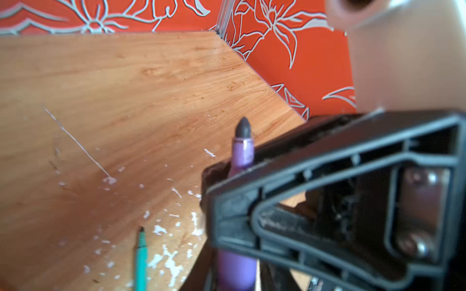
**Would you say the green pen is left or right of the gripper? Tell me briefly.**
Left, no doubt.

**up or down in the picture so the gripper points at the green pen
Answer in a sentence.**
Nudge it down.

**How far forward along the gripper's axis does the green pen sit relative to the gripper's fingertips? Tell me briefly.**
Looks like 7 centimeters.

